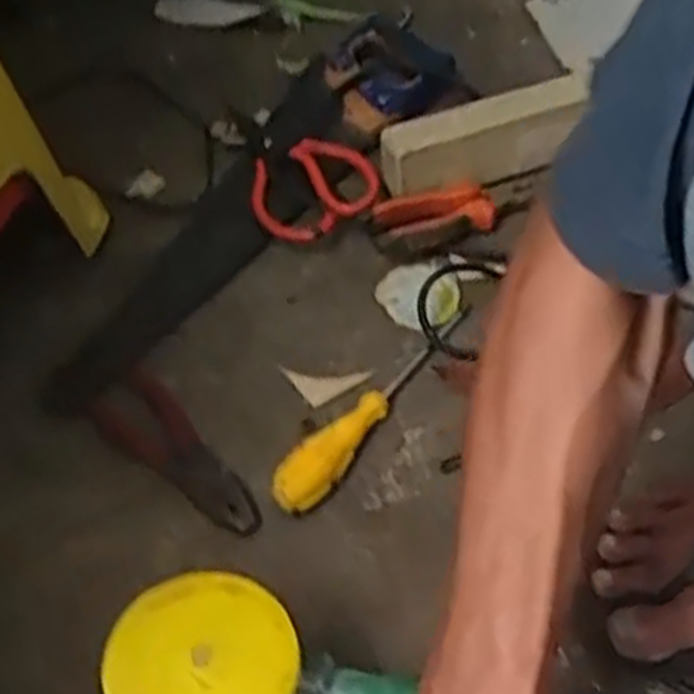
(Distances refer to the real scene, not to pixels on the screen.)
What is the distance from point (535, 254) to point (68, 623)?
14.76 inches

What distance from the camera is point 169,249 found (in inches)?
31.69

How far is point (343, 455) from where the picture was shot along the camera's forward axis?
66.1 cm

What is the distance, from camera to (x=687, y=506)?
61.8cm

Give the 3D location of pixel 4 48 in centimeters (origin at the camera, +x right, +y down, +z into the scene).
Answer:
(-32.6, -28.3, 98.0)

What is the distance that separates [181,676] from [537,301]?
0.247 meters

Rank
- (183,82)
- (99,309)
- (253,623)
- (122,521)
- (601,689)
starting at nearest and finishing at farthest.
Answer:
1. (253,623)
2. (601,689)
3. (122,521)
4. (99,309)
5. (183,82)

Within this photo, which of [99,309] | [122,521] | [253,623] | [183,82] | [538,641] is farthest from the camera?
[183,82]

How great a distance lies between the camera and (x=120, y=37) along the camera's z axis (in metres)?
1.084

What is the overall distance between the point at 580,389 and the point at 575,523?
0.055 m

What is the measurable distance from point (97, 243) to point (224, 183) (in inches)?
4.89

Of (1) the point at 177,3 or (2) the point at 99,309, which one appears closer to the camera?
(2) the point at 99,309

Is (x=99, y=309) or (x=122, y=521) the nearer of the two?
(x=122, y=521)

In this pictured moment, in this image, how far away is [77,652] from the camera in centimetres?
59.6

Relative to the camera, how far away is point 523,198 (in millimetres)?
821

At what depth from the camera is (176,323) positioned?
29.87 inches

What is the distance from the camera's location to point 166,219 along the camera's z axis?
0.826 m

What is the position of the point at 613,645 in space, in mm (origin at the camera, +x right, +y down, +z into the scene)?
(155, 174, 570)

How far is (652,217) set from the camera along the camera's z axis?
35.2cm

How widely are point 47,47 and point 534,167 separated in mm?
512

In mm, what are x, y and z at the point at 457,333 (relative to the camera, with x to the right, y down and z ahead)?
(82, -10, 740)

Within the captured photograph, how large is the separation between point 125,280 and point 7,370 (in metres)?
0.122

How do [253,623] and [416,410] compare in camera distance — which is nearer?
[253,623]
